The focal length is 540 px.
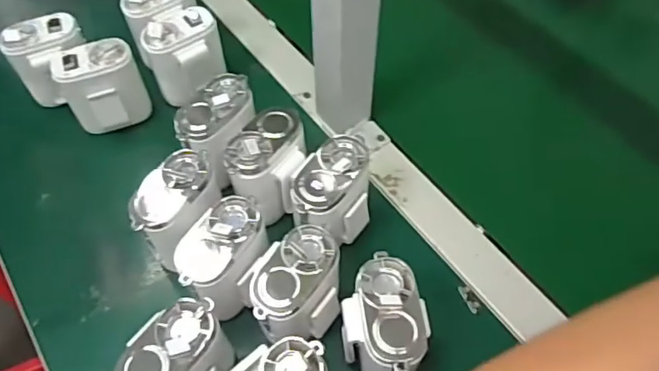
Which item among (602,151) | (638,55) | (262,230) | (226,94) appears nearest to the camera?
(262,230)

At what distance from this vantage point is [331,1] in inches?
15.36

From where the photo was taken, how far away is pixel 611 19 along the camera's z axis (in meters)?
0.782

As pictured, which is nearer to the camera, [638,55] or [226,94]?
[226,94]

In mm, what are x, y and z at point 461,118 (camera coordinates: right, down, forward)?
(126, -64, 525)

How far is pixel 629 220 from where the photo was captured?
0.471 metres

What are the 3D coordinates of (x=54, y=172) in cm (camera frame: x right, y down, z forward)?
(-25.2, -1.2, 49.1)

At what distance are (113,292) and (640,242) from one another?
0.437 meters

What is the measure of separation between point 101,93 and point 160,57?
0.060m

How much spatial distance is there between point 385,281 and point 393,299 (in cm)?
1.6

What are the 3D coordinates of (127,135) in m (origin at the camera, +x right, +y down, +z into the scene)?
(-0.198, -0.049, 0.525)

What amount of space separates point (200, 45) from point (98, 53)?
0.289 feet

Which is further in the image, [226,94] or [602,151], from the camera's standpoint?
[602,151]

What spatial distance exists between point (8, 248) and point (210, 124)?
0.668 ft

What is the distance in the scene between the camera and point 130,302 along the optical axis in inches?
16.82

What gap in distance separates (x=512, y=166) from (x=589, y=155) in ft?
0.214

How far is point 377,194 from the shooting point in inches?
18.75

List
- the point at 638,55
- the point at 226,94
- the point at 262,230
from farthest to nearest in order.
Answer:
the point at 638,55 → the point at 226,94 → the point at 262,230

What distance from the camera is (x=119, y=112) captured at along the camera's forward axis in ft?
1.611

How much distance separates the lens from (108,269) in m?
0.442

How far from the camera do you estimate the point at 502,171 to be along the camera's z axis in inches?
20.21

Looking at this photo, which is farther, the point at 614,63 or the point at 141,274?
the point at 614,63

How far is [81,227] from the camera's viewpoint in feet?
1.518
